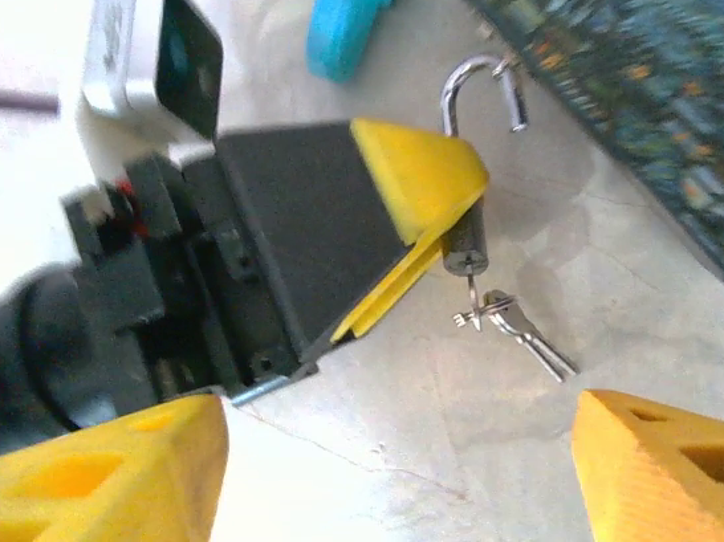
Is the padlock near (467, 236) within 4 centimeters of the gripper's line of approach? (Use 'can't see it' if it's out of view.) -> yes
